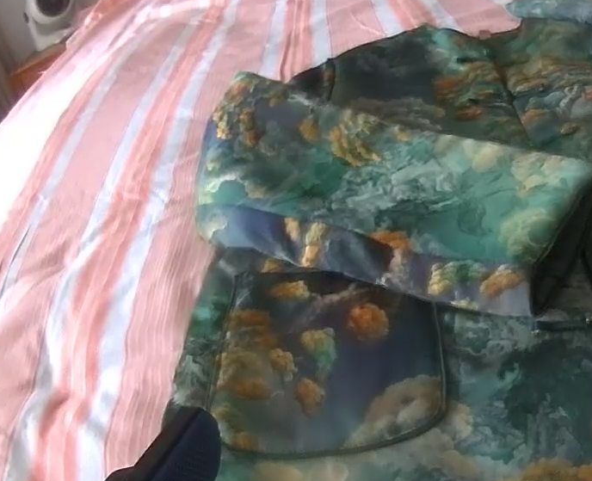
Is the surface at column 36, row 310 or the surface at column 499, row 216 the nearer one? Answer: The surface at column 499, row 216
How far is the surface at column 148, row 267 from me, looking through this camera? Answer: 48.0 centimetres
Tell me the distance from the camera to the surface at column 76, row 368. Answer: 42.0 centimetres
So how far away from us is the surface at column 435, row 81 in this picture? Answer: 52.5 centimetres
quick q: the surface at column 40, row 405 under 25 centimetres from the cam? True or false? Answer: False
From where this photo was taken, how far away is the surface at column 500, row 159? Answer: 38.0 centimetres
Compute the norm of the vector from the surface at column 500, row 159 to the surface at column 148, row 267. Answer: 32.0 centimetres
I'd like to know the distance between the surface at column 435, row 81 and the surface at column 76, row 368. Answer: 44.3 centimetres
